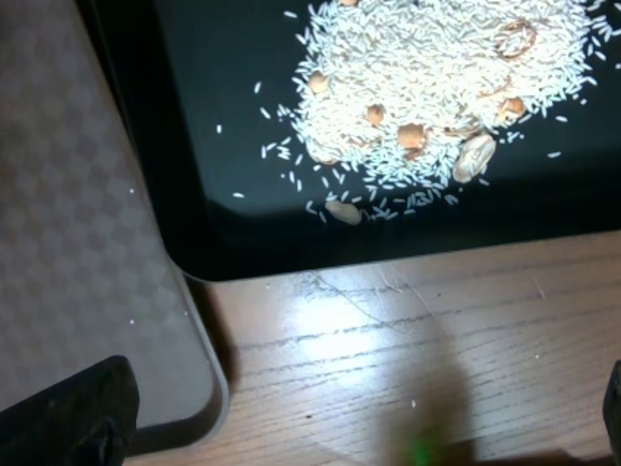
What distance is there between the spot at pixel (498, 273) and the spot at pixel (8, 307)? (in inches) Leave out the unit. 12.0
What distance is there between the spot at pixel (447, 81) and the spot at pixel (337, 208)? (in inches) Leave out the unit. 3.5
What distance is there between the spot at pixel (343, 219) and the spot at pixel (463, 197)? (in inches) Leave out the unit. 2.6
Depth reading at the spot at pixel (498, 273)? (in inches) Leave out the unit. 10.3
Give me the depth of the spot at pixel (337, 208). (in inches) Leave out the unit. 10.4
